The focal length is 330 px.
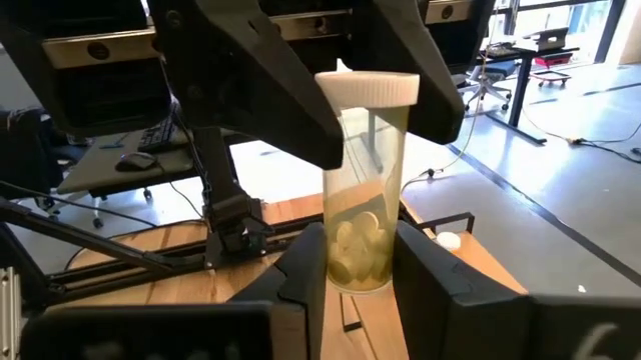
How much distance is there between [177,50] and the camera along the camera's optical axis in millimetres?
104

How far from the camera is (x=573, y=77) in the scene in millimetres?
3903

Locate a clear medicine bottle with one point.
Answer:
(363,201)

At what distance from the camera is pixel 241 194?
0.606m

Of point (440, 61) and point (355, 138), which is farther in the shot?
point (440, 61)

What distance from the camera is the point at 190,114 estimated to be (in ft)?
0.390

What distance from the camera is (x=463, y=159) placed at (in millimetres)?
2642

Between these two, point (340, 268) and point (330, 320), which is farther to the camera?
point (330, 320)

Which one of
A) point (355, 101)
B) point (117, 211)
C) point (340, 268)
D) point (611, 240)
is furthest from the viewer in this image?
point (117, 211)

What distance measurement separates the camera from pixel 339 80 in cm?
7.7

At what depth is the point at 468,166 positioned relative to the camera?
254.7 centimetres

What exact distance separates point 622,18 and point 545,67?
3.899 ft

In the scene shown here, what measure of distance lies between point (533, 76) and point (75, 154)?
4.448 m

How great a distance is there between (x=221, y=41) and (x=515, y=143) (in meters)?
3.164

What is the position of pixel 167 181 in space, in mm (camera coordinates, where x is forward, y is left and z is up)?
(933, 460, -4)

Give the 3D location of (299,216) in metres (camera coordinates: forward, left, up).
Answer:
(0.781, 0.065, -0.087)

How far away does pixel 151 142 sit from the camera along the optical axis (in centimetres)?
100.1

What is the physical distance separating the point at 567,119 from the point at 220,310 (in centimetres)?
387.3
